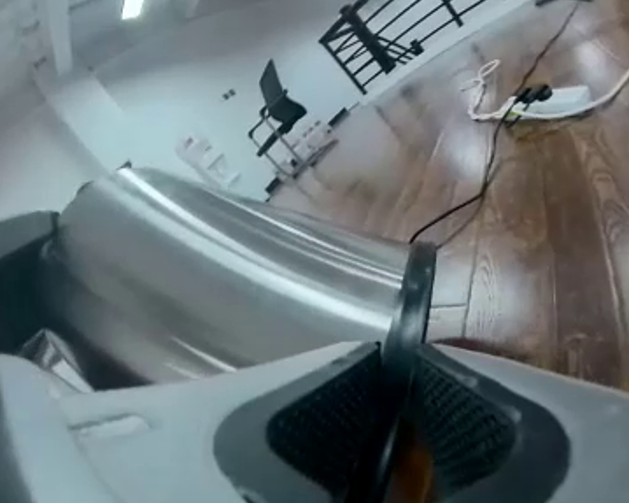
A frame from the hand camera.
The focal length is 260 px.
> Camera distance of point (361, 169)?
1.02 meters
> Looking at this photo, what's the depth of point (533, 58)?
0.50 meters
> Please estimate how far point (226, 183) lies from point (414, 146).
2.63 meters
> Looking at this photo, is point (235, 111) or point (414, 146) farther from where the picture was taken?
point (235, 111)
> how far is it point (198, 156) to point (533, 58)
3.09 meters
> What's the distance from my viewpoint to point (381, 46)?
3.03 meters
> Is point (226, 183) more distant from the camera than 4 meters?
no
> Has point (198, 156) got more than 2 meters of space between it and the camera?
yes
